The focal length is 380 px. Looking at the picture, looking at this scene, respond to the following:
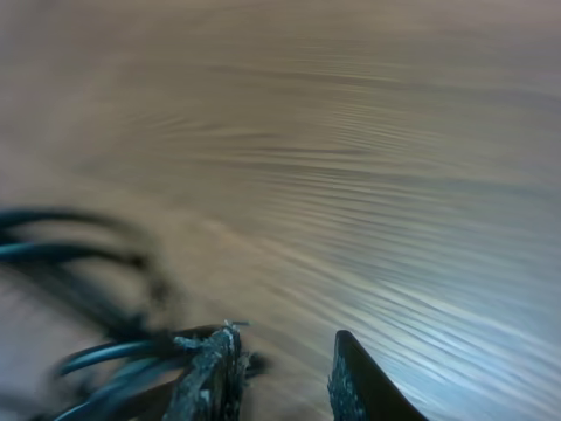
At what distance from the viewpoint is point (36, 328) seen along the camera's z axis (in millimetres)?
417

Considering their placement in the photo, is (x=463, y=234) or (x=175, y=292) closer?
(x=463, y=234)

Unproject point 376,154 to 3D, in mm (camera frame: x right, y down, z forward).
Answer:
(93, -54, 363)

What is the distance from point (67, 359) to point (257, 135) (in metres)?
0.303

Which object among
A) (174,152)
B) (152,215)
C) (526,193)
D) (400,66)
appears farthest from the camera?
(174,152)

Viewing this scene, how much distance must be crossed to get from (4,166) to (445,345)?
65.4 cm

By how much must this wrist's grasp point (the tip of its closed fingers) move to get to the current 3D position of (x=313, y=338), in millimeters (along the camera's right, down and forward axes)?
(24, 69, 211)

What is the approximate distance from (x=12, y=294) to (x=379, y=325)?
1.396 feet

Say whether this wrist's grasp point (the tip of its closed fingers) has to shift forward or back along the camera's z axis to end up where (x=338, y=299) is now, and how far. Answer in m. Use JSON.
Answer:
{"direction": "forward", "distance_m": 0.218}

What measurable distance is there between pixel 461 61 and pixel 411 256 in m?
0.218

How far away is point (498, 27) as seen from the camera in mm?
382

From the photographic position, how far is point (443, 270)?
29.4 cm

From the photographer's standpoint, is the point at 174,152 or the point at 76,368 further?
the point at 174,152

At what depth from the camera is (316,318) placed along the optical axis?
0.313m

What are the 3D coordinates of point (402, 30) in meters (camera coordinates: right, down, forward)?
(0.141, -0.206, 0.428)

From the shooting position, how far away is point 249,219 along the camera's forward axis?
1.254 ft

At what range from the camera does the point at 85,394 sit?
1.172ft

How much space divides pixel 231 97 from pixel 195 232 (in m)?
0.184

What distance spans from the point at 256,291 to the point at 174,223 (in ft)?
0.429

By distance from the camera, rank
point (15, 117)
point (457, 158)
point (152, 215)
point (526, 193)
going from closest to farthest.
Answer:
point (526, 193) → point (457, 158) → point (152, 215) → point (15, 117)

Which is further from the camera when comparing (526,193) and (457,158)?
(457,158)

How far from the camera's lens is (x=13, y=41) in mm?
806

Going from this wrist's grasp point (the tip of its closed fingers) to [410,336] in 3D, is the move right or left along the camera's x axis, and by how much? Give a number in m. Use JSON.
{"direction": "right", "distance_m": 0.095}

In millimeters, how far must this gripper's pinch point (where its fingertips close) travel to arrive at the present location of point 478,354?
223

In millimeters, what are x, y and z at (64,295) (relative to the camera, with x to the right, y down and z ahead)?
(-237, 93, 424)

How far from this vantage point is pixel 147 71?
0.574 m

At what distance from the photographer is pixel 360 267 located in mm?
318
